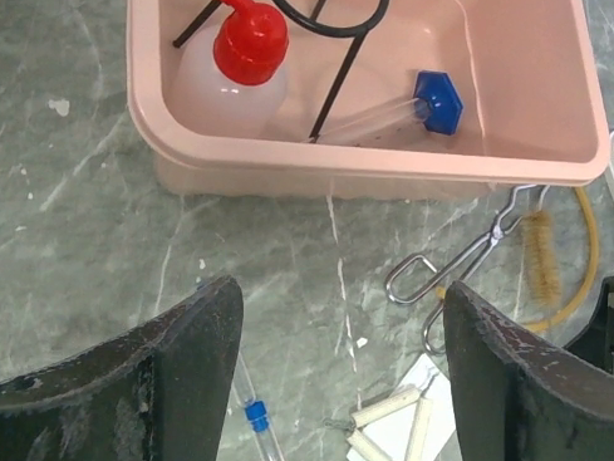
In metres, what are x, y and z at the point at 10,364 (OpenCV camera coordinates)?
(-0.167, 0.076, 0.326)

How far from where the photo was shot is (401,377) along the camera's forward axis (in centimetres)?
40.6

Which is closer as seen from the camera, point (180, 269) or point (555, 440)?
point (555, 440)

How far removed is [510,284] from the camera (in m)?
0.461

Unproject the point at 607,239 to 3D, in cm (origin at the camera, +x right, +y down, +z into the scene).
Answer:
(30.2, 0.9, 51.5)

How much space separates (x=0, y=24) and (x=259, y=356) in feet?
0.891

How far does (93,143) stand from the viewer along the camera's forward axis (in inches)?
14.45

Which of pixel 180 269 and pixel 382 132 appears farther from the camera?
pixel 382 132

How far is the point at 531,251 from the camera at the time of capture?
47.7cm

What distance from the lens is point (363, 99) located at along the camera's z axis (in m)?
0.444

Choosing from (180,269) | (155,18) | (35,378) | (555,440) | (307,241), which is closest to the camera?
(555,440)

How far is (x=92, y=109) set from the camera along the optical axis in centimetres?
37.2

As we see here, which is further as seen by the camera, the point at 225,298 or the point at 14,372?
the point at 14,372

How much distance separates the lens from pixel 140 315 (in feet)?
1.163

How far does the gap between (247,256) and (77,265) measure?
0.107m

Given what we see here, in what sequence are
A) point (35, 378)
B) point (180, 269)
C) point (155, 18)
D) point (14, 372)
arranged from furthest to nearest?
point (180, 269) → point (14, 372) → point (155, 18) → point (35, 378)

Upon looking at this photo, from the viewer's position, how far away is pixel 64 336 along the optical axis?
1.109ft

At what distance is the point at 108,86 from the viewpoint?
1.242ft

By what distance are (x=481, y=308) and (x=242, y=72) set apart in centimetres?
20.3

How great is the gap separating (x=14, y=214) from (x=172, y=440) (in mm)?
290

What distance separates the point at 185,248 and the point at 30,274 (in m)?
0.090

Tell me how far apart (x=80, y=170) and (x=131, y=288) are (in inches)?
3.24

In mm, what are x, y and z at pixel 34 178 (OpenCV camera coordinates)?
(-167, -32, 351)
